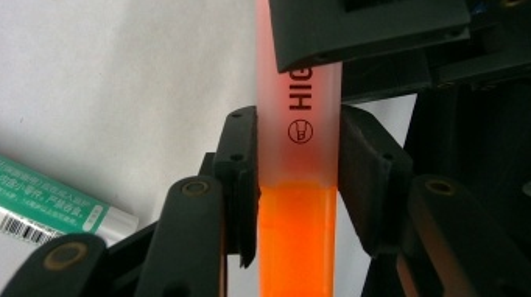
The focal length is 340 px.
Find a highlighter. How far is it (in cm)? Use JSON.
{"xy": [298, 157], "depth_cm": 8.2}
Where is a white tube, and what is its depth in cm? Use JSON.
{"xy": [16, 196], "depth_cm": 12.5}
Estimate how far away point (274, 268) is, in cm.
8.6
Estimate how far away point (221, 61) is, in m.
0.161
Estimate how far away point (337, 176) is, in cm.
8.8
